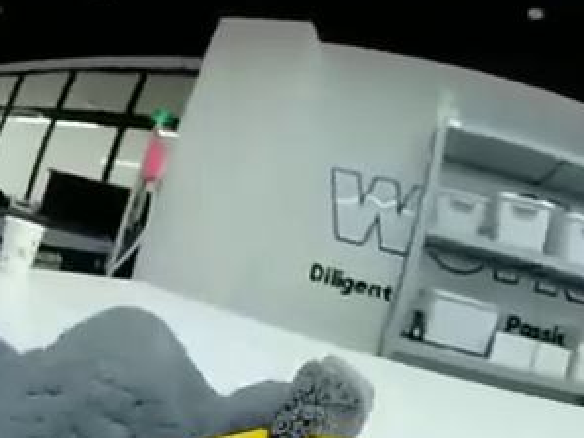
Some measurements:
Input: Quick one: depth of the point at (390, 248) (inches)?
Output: 99.3 inches
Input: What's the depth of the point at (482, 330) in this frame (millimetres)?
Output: 1955 millimetres
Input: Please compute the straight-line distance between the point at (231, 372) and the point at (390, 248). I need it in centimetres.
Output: 218.9 centimetres
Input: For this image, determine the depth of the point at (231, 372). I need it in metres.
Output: 0.439 metres
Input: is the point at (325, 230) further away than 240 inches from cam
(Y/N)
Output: N
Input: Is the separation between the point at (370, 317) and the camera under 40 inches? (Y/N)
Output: N
